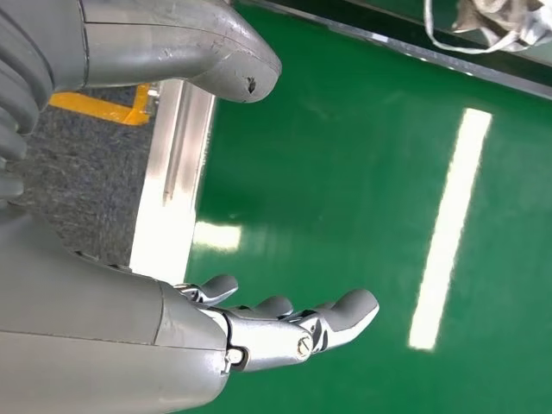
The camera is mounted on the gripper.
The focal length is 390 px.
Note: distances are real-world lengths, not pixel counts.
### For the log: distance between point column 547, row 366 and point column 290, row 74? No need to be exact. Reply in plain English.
The actual distance between point column 547, row 366 and point column 290, row 74 is close to 0.33 meters.

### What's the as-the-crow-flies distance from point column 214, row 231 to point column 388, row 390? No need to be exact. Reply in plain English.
A string stretched from point column 214, row 231 to point column 388, row 390 would measure 0.19 meters.

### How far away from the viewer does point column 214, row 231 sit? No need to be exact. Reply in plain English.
In this image, the depth of point column 214, row 231 is roughly 0.28 meters.

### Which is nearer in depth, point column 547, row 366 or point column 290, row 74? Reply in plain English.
Between point column 290, row 74 and point column 547, row 366, the nearer to the camera turns out to be point column 290, row 74.

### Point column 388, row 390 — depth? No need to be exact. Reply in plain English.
The distance from the camera to point column 388, row 390 is 0.31 meters.

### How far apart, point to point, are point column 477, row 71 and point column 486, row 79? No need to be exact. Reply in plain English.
The real-world distance between point column 477, row 71 and point column 486, row 79 is approximately 0.01 meters.

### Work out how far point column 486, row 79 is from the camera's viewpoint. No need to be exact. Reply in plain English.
Seen from the camera, point column 486, row 79 lies at a depth of 0.29 meters.

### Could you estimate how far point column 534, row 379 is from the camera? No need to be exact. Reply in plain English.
The range from the camera to point column 534, row 379 is 0.33 meters.

